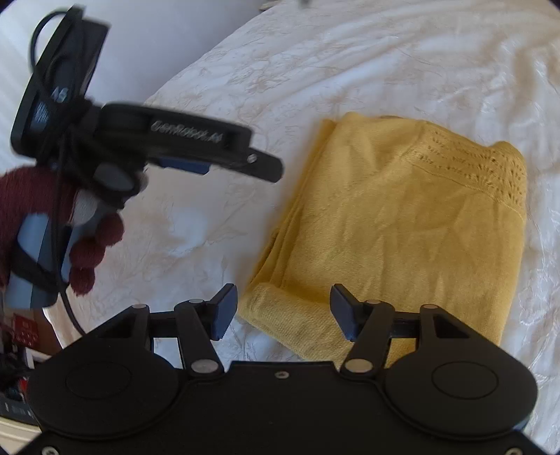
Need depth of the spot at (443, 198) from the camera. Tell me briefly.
18.8 centimeters.
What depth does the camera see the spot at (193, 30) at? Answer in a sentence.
I'd say 102.9 centimeters.
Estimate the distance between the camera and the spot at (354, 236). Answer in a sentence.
I'd estimate 20.8 centimeters.
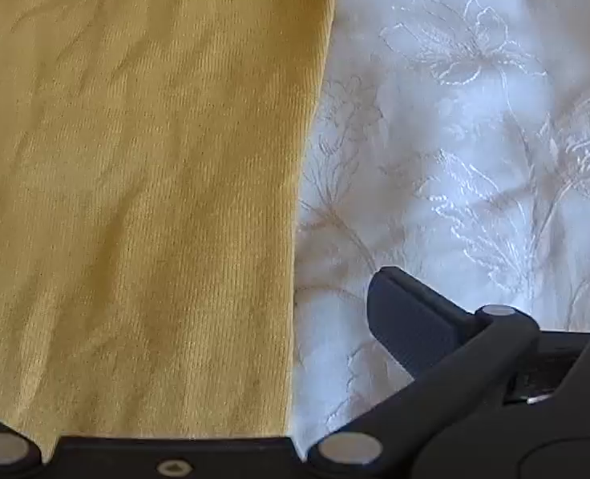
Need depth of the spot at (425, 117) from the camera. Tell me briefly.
22.3 centimeters.
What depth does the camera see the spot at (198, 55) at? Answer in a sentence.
I'd say 25.6 centimeters.
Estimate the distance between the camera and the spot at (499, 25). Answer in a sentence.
I'd estimate 24.9 centimeters.
